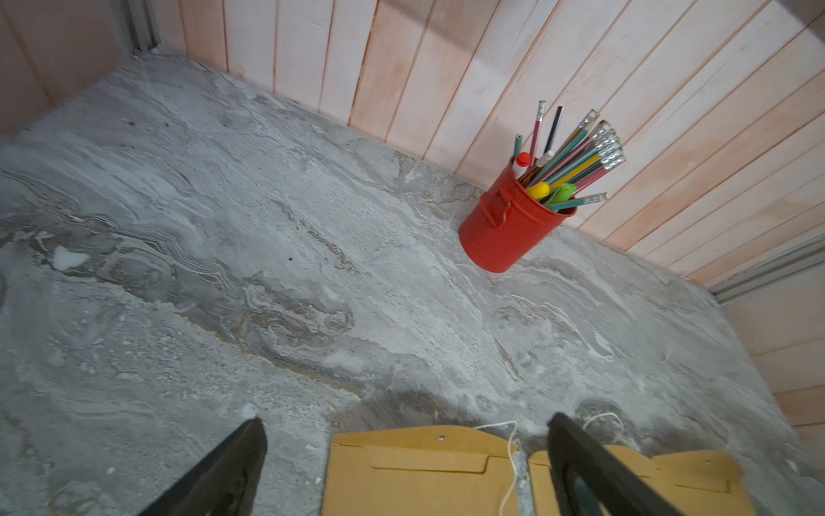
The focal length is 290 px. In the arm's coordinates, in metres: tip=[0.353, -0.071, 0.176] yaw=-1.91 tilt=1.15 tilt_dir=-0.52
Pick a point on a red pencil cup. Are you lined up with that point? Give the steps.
Red pencil cup: at (508, 222)
Where the gripper would land if it went straight down: (324, 466)
Gap right in the picture ≈ 0.163 m
Gap up in the picture ≈ 0.221 m
Picture right, in the arm's axes = (cos(yaw), sin(yaw)) = (cos(-1.91), sin(-1.91)) = (-0.333, -0.943)
Picture up, in the arm's axes = (-sin(yaw), cos(yaw)) = (0.943, -0.333)
Move = gap right × picture right + gap up × picture up = 0.163 × (-0.333, -0.943) + 0.221 × (0.943, -0.333) = (0.154, -0.227) m
New position = tip + move = (0.353, -0.071) + (0.154, -0.227) = (0.507, -0.298) m
Distance to move = √(0.154² + (-0.227)²) = 0.274 m
Lined up (within 0.02 m)? 0.274 ≥ 0.02, so no
